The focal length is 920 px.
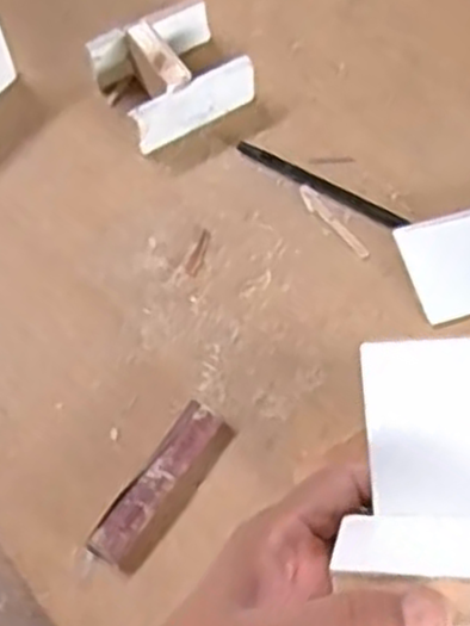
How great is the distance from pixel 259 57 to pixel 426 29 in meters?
0.12

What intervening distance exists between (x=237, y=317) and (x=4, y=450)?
0.15 m

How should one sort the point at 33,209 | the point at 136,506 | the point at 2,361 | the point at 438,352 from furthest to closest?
the point at 33,209 → the point at 2,361 → the point at 136,506 → the point at 438,352

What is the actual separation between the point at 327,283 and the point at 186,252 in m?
0.09

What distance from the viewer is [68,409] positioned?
52.7cm

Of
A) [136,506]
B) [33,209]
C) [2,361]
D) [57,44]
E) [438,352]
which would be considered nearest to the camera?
[438,352]

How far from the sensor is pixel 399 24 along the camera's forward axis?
2.139ft

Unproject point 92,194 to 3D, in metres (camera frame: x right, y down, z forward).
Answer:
(-0.092, -0.076, 0.601)

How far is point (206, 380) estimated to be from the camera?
20.86 inches

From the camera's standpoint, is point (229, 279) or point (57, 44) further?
point (57, 44)

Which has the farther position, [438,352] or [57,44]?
[57,44]

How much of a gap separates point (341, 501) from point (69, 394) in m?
0.25

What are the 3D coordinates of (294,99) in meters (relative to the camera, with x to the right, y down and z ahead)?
(0.040, -0.144, 0.626)

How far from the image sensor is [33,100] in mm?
647

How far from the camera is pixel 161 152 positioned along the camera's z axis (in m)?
0.61

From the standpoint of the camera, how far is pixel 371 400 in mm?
312

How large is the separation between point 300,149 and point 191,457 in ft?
0.73

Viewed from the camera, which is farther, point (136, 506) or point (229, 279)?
point (229, 279)

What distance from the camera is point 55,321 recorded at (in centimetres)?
55.7

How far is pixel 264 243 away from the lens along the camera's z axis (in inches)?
22.56

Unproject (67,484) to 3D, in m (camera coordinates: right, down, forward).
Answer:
(-0.092, 0.094, 0.504)

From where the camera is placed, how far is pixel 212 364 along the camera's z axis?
53.5 cm

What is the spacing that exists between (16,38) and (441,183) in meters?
0.31
